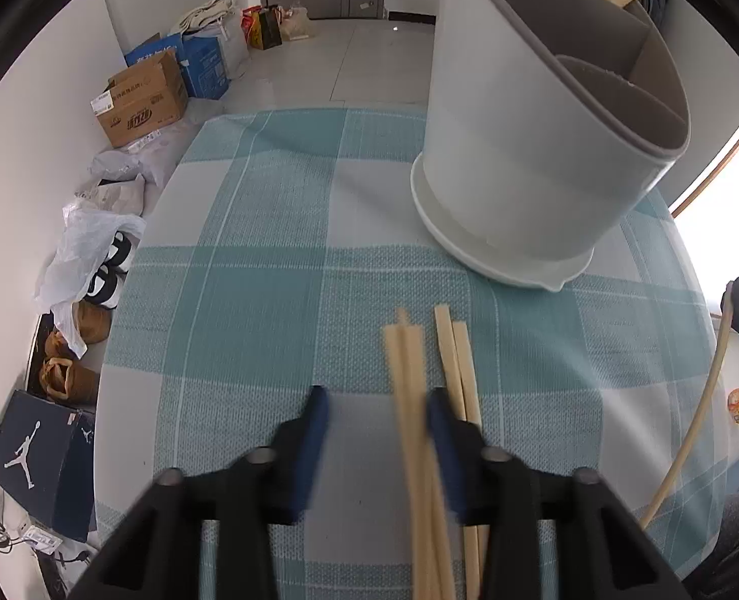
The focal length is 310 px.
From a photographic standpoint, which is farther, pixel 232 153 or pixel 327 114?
pixel 327 114

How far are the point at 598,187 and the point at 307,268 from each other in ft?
0.419

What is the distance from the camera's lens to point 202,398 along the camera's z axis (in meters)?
0.118

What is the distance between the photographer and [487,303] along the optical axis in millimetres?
144

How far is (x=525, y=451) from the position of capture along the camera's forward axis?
114mm

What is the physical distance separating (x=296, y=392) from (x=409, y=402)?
4.6 centimetres

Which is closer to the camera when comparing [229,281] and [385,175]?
[229,281]

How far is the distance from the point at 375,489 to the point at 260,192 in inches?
6.52

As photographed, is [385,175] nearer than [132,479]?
No

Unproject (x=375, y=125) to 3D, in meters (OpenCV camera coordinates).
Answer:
(0.004, -0.128, 0.202)

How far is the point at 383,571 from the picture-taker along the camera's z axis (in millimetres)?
90

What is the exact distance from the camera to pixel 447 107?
0.326ft

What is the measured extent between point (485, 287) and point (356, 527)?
12.4cm

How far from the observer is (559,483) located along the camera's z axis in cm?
6.3

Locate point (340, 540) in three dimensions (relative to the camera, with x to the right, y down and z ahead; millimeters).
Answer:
(-12, 94, 96)

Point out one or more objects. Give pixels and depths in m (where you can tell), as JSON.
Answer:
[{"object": "dark shoe box", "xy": [33, 446]}, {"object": "white utensil holder", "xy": [538, 179], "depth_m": 0.087}, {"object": "cardboard box", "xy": [144, 103]}, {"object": "teal-checked tablecloth", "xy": [256, 280], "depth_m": 0.144}]

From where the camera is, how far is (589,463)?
10.9cm

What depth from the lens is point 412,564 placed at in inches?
3.61
